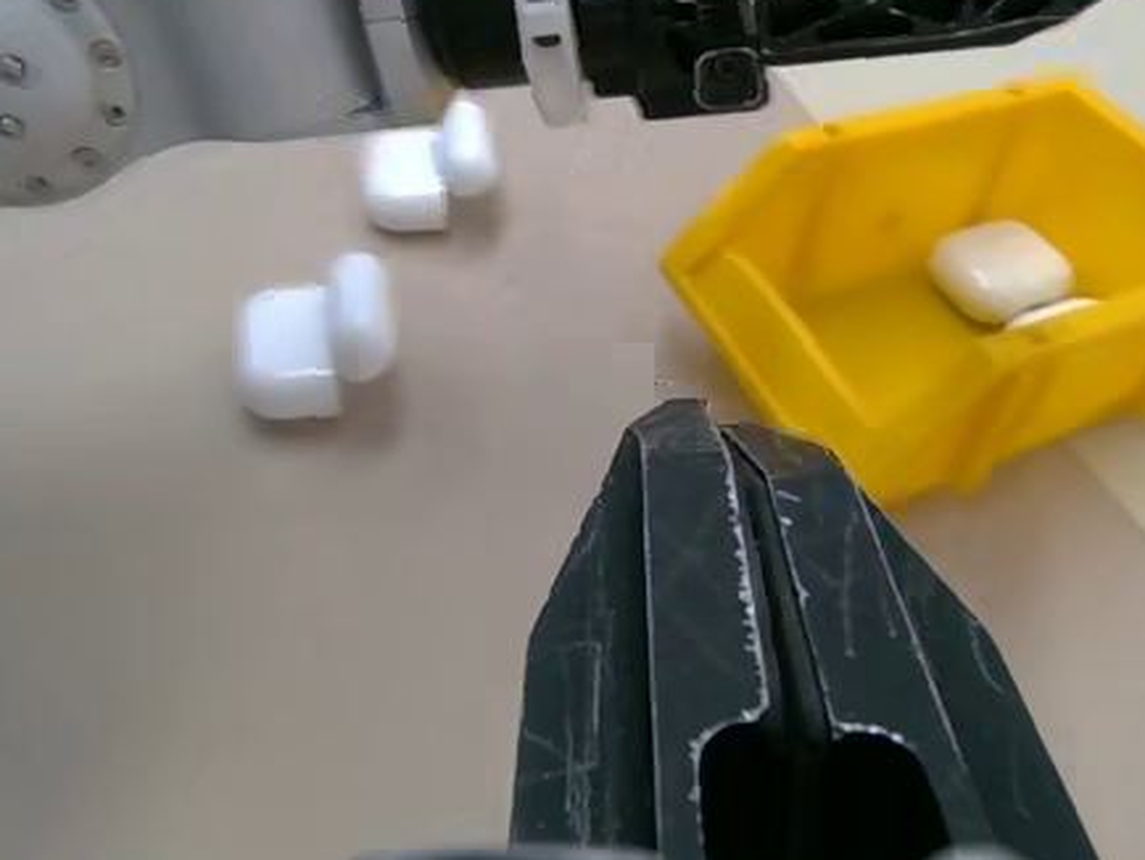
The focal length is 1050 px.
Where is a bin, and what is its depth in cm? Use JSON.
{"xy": [803, 278], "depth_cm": 37.7}
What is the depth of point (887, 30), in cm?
19.5
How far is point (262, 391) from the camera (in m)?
0.314
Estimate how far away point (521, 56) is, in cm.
20.4
